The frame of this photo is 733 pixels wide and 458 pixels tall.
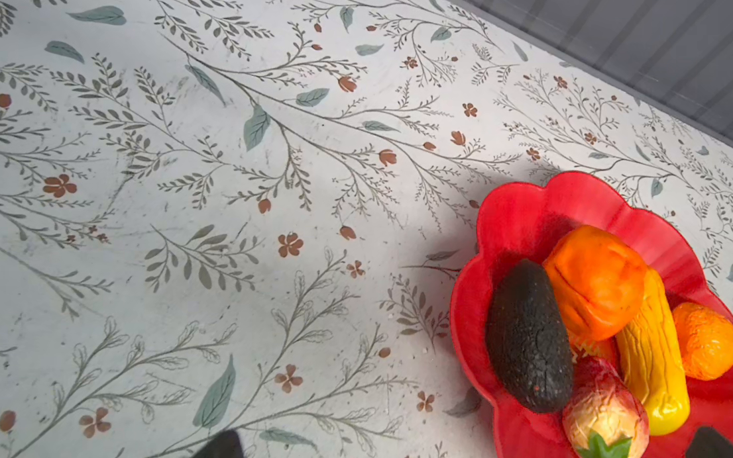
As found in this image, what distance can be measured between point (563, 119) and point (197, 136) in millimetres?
344

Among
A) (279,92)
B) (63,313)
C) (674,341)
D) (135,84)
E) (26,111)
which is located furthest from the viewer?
(279,92)

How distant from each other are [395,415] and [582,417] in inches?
4.55

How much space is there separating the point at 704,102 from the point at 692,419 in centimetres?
43.8

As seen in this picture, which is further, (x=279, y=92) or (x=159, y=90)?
(x=279, y=92)

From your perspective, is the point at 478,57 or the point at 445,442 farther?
the point at 478,57

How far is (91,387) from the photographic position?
0.259 metres

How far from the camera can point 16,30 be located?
33.7 cm

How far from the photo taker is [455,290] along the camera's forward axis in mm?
265

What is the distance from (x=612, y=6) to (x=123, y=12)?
0.485 m

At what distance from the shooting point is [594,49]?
520mm

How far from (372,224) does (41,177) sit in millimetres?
190

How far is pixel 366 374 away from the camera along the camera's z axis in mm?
286

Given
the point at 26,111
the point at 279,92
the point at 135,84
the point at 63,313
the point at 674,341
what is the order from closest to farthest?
1. the point at 63,313
2. the point at 674,341
3. the point at 26,111
4. the point at 135,84
5. the point at 279,92

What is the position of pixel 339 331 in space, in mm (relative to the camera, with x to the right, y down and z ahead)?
(-13, 59, 295)

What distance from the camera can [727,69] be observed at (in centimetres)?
48.0

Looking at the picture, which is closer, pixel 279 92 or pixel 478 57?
pixel 279 92

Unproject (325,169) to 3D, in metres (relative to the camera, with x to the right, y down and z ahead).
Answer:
(-0.027, -0.042, 0.344)

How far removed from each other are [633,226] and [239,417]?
0.316 m

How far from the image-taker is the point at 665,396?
27.7cm

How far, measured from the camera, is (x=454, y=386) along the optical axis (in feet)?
0.966

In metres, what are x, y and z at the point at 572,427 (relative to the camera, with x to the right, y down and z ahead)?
(0.130, 0.117, 0.266)

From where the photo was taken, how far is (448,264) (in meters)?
0.332
